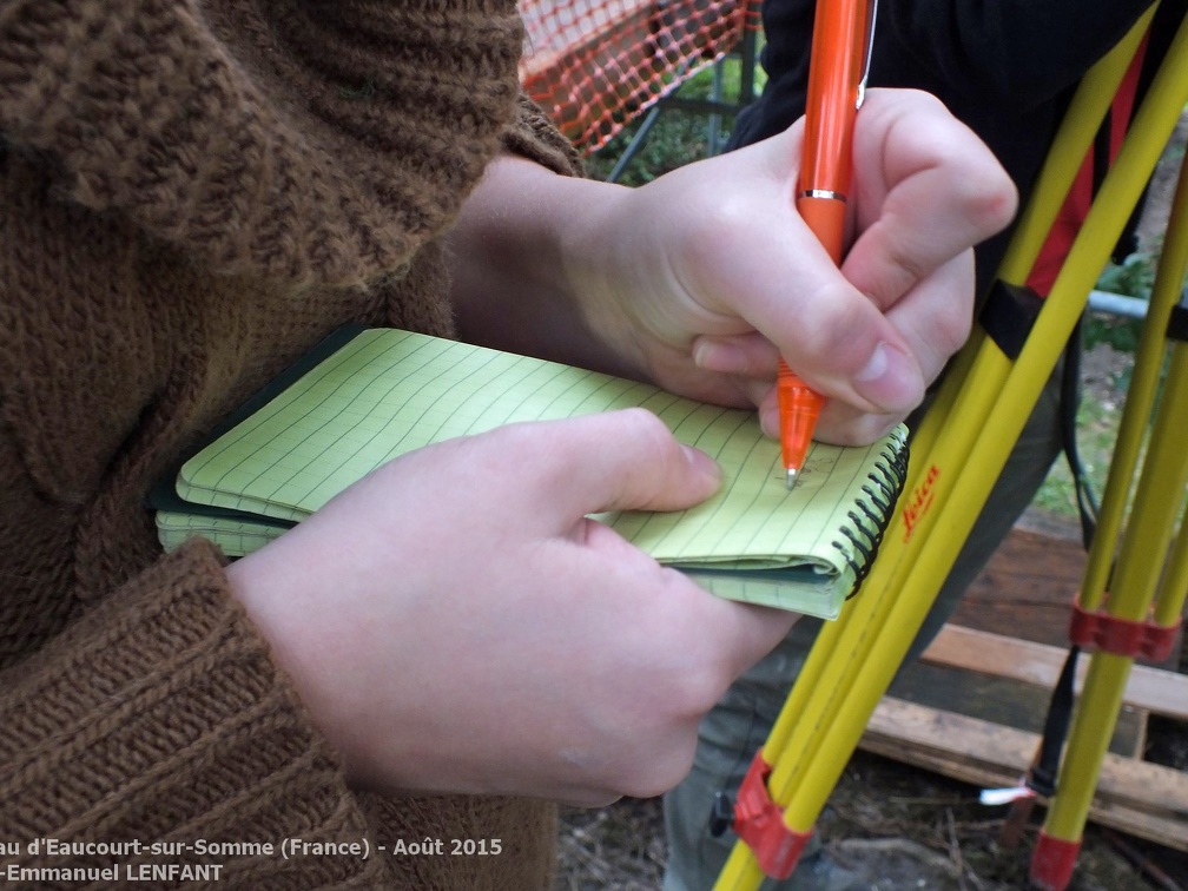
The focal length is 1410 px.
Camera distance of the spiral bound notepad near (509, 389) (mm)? 304
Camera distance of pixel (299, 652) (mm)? 256
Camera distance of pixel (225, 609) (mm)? 251
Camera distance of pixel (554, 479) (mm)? 260
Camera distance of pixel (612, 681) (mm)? 258
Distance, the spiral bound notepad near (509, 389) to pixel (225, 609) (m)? 0.08
